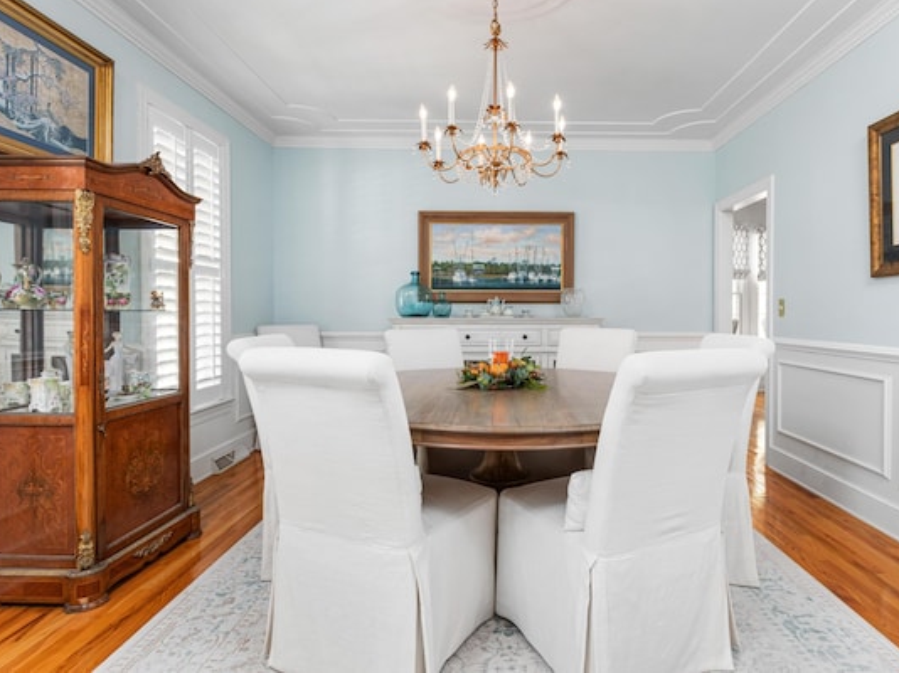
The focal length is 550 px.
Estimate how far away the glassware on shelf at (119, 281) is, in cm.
231.7
